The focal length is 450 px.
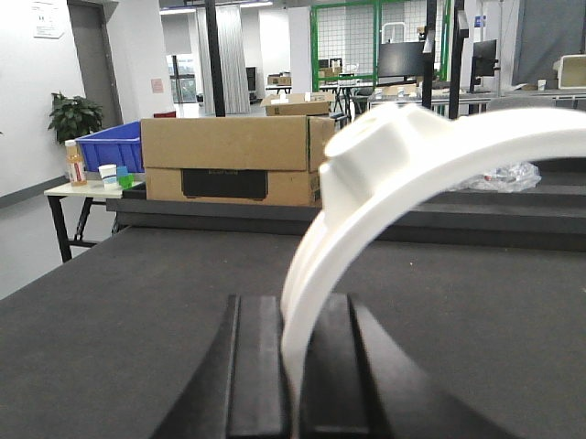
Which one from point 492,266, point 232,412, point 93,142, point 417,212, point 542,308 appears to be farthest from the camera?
point 93,142

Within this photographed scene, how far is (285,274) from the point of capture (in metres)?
0.891

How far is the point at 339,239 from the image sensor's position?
81 mm

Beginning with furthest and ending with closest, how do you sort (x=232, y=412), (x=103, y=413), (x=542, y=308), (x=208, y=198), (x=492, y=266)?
1. (x=208, y=198)
2. (x=492, y=266)
3. (x=542, y=308)
4. (x=103, y=413)
5. (x=232, y=412)

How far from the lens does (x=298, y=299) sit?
8.5 centimetres

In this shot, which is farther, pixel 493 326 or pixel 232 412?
pixel 493 326

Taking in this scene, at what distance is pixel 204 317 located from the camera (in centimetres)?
79.7

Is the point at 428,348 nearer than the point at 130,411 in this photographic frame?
No

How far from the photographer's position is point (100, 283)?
3.119 ft

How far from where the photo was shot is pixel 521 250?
3.153ft

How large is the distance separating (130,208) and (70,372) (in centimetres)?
61.5

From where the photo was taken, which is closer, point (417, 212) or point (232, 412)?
point (232, 412)

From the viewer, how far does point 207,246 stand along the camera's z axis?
1098mm

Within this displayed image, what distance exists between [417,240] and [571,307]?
344 mm

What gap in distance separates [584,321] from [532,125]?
0.780 metres

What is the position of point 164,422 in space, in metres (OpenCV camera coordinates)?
(-0.020, 0.034, 0.071)

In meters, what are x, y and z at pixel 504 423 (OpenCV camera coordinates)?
(0.244, 0.253, 0.525)

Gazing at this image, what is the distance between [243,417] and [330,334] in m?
0.029

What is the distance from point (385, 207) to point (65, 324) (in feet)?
2.849

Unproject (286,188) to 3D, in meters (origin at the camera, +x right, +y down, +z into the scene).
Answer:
(-0.015, -0.039, 1.114)

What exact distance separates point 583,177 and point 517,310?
108.3 centimetres

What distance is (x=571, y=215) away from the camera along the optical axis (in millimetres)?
933

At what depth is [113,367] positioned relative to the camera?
68.7 cm
